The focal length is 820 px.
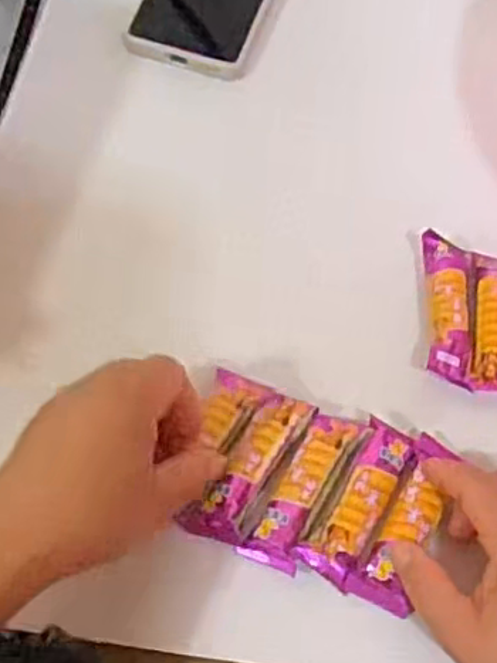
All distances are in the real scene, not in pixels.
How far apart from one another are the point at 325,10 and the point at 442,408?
0.279 metres

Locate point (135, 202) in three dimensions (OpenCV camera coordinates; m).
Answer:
(-0.060, -0.068, 0.518)

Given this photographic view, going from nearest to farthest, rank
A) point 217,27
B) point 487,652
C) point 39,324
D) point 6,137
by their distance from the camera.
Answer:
point 487,652
point 39,324
point 6,137
point 217,27

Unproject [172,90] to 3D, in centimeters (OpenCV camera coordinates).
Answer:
(-4.0, -13.8, 55.3)

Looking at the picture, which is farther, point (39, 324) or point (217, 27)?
point (217, 27)

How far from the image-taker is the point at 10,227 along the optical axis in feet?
1.656

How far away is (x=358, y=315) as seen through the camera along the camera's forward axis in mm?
484

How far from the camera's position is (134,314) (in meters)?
0.494

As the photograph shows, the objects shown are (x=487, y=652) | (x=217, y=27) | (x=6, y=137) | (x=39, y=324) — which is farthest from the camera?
(x=217, y=27)

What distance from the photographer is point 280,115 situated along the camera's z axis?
1.783 ft

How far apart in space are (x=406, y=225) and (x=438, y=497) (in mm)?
181

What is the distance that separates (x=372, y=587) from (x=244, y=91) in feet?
1.051

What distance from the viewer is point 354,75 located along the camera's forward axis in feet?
1.814

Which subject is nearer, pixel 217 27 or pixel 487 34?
pixel 487 34

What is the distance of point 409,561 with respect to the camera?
36.2 centimetres

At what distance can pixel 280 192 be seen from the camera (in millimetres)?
522

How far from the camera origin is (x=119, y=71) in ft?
1.840

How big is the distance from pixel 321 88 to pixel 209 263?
135mm

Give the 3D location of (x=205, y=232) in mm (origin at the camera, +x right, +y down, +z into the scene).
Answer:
(-22, -53, 514)

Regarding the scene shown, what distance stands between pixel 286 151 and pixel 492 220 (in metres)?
0.131

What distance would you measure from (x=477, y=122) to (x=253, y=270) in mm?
167

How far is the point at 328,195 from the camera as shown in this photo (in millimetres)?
519
